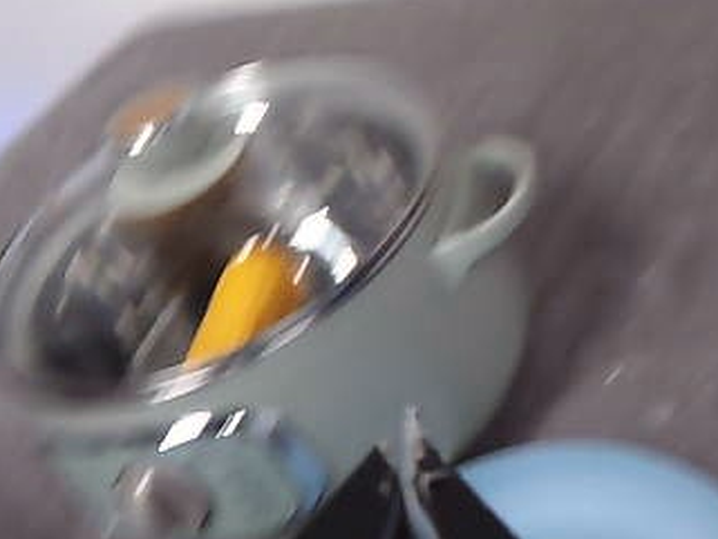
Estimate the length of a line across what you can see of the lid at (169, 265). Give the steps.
Physical span ≈ 22.2 cm
Opposite edges: (42, 393), (370, 65)
Span in pixels = √((370 − 42)² + (393 − 65)²) = 464 px
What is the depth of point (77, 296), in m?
0.525
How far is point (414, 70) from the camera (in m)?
0.795
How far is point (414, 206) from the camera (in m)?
0.411
